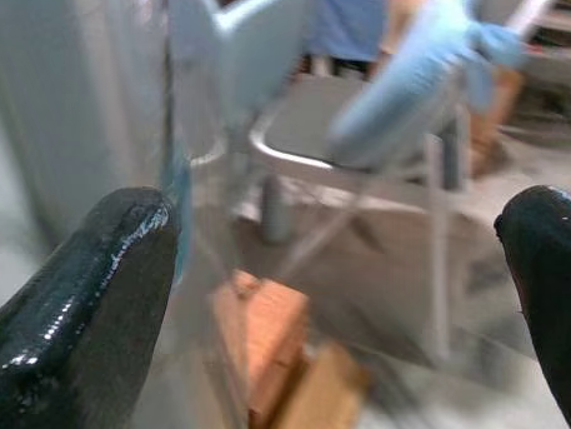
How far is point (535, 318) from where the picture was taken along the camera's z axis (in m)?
0.088

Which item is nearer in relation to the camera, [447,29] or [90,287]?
[90,287]

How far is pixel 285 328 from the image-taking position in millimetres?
877

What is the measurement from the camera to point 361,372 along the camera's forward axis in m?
0.983

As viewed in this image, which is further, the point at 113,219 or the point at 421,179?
the point at 421,179

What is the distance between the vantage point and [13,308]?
6.5cm

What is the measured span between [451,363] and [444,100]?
1.920ft

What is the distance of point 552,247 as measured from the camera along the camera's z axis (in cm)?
8.3

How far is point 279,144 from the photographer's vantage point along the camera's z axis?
0.913 meters

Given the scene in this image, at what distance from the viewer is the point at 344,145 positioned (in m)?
0.806

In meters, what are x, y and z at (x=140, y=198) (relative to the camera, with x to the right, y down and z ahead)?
(-0.026, -0.003, 0.091)

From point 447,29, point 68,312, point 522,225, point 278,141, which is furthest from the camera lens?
point 278,141

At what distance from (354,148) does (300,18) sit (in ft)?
1.204

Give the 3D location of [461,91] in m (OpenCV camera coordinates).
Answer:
(0.244, -0.169, 0.683)

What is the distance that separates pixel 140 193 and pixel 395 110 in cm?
65.7

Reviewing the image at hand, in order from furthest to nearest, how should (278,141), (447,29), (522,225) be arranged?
(278,141)
(447,29)
(522,225)

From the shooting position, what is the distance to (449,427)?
930 mm

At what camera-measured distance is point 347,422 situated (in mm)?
920

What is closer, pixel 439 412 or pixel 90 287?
pixel 90 287

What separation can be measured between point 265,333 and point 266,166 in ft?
0.947

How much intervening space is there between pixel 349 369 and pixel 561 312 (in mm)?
939

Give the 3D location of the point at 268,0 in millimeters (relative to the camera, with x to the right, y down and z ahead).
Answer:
(-30, -365, 847)

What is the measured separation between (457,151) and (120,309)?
0.929 metres
